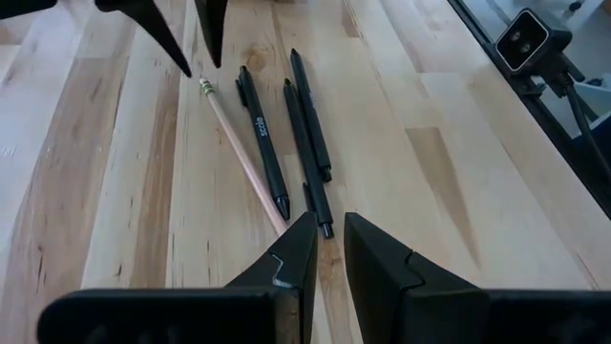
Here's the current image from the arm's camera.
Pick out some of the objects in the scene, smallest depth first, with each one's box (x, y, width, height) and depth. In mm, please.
black pen: [284, 79, 50, 160]; 203 mm
black pen: [290, 49, 42, 134]; 230 mm
black pen: [236, 66, 54, 154]; 251 mm
black camera: [495, 8, 77, 67]; 278 mm

